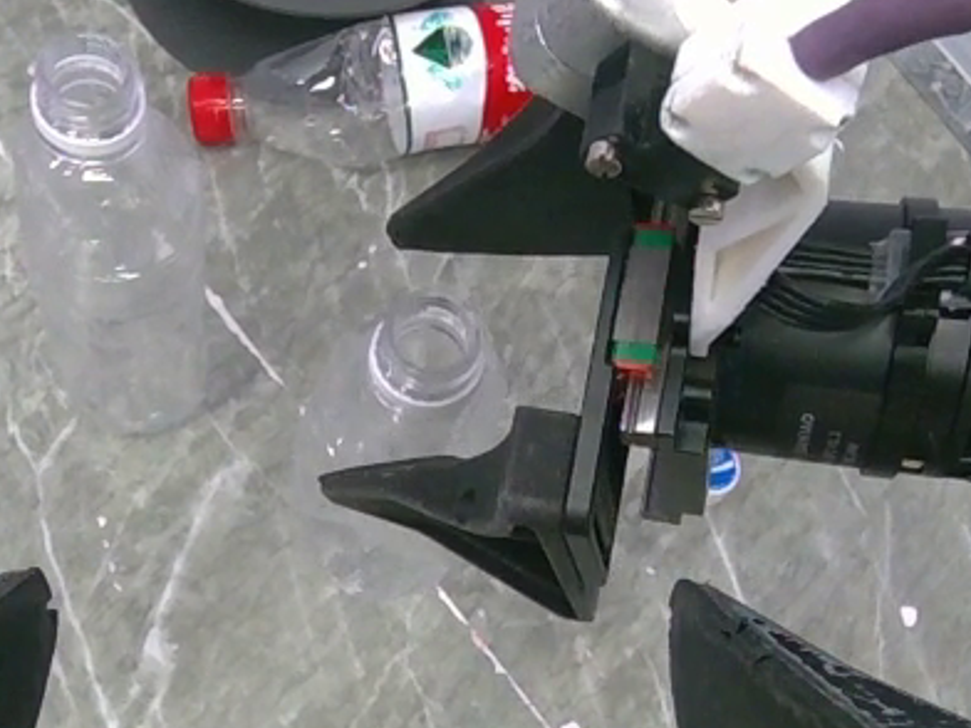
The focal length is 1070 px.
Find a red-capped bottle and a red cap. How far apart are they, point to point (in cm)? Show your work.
Red-capped bottle: at (400, 85), depth ≈ 49.9 cm
Red cap: at (209, 102), depth ≈ 50.3 cm
Difference across the image ≈ 9.0 cm
Depth difference = 50.3 − 49.9 = 0.4 cm
Distance = √(difference across the image² + depth difference²) = √(9.0² + 0.4²) = 9.0 cm
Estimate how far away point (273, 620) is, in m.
0.453
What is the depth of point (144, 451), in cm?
47.1
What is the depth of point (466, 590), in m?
0.470
